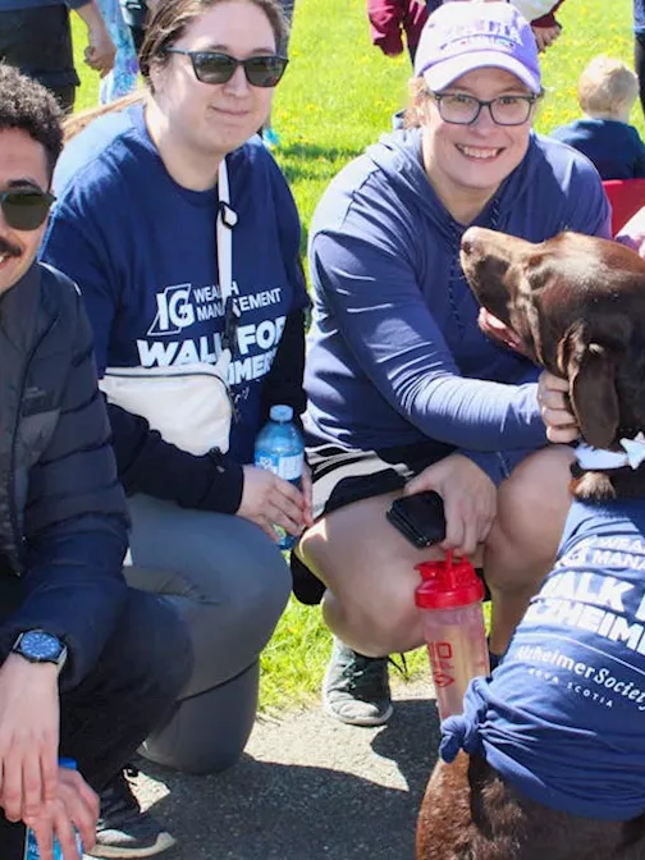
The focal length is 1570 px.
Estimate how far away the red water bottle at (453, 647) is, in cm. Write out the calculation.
Endpoints: (429, 560), (460, 712)
True span: about 36.2 cm
Span in the image = sqrt((460 - 429)^2 + (712 - 560)^2) = 155 px
Depth = focal length * true span / span in the image = 1570 * 36.2 / 155 = 366.7 cm
